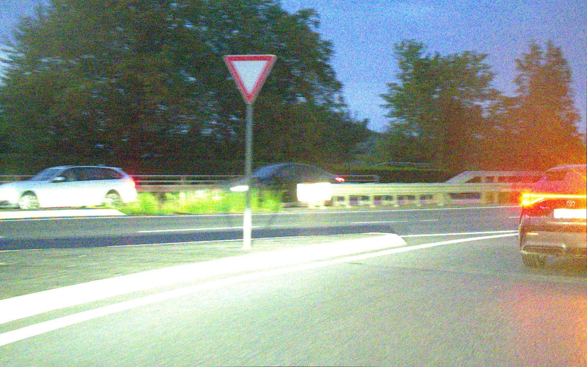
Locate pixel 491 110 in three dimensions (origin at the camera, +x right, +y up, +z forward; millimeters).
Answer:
(14993, 5151, 78399)

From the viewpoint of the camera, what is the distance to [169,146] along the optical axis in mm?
54282

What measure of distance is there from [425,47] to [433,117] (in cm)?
519

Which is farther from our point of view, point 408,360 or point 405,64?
point 405,64

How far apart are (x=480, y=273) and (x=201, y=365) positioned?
813 centimetres

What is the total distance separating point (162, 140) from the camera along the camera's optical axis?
52.4 m

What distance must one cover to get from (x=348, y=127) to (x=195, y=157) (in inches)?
488

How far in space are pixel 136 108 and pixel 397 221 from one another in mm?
25599

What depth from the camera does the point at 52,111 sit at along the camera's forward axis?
163 ft

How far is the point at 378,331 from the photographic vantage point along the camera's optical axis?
987cm

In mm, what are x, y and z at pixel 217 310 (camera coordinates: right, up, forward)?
(-777, -1362, 10996)

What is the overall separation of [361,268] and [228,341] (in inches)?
265

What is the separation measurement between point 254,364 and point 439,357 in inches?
61.9

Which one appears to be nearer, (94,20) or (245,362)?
(245,362)

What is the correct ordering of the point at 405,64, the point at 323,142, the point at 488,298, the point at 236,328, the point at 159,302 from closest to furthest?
the point at 236,328
the point at 159,302
the point at 488,298
the point at 323,142
the point at 405,64

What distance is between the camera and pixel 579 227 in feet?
46.8

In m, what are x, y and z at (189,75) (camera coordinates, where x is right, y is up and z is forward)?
(-5.18, 5.25, 53.34)

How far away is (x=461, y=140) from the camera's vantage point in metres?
68.0

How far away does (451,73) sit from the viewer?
7622 centimetres

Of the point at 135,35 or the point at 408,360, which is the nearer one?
the point at 408,360

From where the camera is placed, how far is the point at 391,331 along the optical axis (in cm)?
976

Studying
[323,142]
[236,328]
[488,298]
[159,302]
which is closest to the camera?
[236,328]

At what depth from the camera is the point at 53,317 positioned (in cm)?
1015
